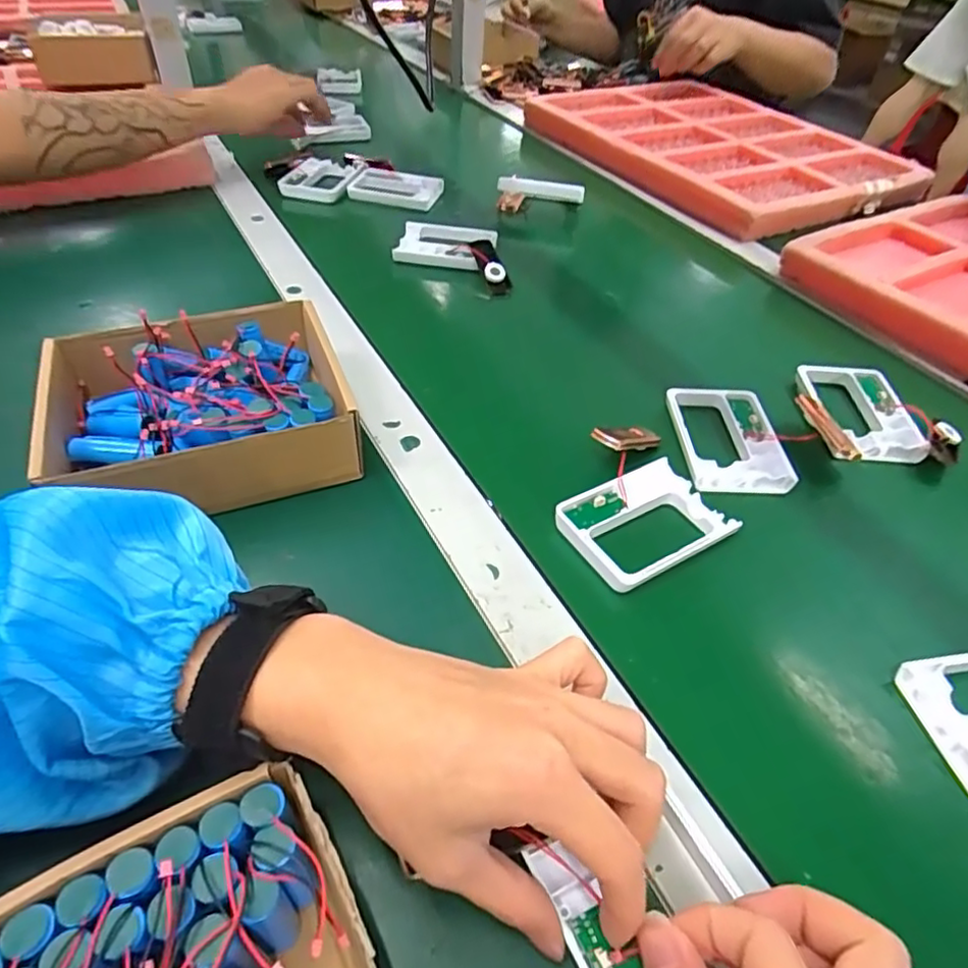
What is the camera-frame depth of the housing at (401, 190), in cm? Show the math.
Edges: (351, 181), (441, 196)
Physical size across the view ~ 10.4 cm
Apparent size = sqrt((441 - 351)**2 + (196 - 181)**2) = 91 px
Focal length ~ 640 px
Depth = focal length * physical size / apparent size = 640 * 10.4 / 91 = 73.1 cm
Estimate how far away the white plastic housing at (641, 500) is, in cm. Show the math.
Edges: (555, 512), (742, 523)
Physical size across the view ~ 11.3 cm
Apparent size = sqrt((742 - 555)**2 + (523 - 512)**2) = 187 px
Depth = focal length * physical size / apparent size = 640 * 11.3 / 187 = 38.7 cm
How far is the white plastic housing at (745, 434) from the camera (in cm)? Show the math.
Edges: (667, 390), (796, 484)
Physical size across the view ~ 11.2 cm
Apparent size = sqrt((796 - 667)**2 + (484 - 390)**2) = 160 px
Depth = focal length * physical size / apparent size = 640 * 11.2 / 160 = 44.8 cm
